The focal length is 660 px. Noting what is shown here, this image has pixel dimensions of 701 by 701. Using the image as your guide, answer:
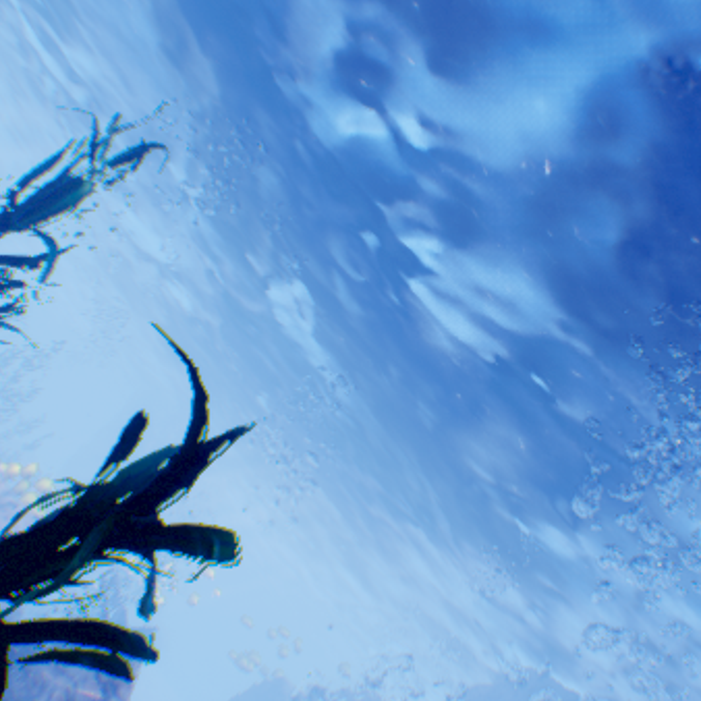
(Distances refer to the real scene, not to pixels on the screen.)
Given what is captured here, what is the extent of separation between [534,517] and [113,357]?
56275mm

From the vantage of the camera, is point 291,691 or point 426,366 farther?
point 291,691

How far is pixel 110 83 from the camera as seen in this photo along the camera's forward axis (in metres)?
22.0

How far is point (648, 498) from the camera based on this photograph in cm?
1233

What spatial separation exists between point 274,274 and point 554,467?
10582mm

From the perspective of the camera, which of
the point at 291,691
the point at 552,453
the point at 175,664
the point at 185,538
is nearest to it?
the point at 185,538

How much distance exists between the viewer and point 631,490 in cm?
1261

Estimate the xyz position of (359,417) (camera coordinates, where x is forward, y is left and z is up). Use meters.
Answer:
(22.86, -0.50, -2.24)

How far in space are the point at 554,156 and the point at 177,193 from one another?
16.8m

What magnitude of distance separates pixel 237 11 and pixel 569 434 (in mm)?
10839

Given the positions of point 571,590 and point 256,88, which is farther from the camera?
point 571,590

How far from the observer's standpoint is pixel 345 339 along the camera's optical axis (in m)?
19.6

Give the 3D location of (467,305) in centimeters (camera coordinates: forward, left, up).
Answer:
(1335, -247, 93)

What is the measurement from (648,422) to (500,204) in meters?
4.59

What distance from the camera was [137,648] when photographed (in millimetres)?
2270

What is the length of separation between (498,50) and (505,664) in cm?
2598

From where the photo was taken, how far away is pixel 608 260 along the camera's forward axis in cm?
944

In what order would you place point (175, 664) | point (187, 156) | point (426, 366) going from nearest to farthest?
point (426, 366) < point (187, 156) < point (175, 664)

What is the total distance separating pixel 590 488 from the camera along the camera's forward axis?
13824 millimetres

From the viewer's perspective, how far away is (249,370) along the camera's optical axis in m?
30.4

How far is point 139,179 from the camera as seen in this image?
2573 centimetres

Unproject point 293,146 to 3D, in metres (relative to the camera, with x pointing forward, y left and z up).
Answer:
(15.12, 1.14, 4.58)

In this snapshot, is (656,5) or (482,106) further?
(482,106)
